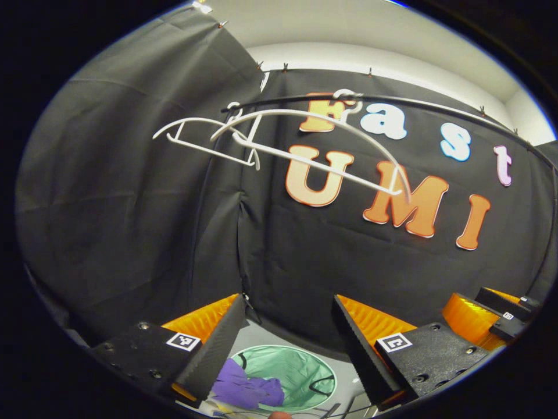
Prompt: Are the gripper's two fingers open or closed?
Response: The gripper's two fingers are open, with a gap between them.

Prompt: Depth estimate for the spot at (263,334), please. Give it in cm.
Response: 81.7 centimetres from the camera.

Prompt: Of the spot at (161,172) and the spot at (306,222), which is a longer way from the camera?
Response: The spot at (306,222), I'd say.

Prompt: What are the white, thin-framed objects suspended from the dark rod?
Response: They are clothes hangers.

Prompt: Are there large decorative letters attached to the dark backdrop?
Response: Yes, large decorative letters are attached to the dark backdrop.

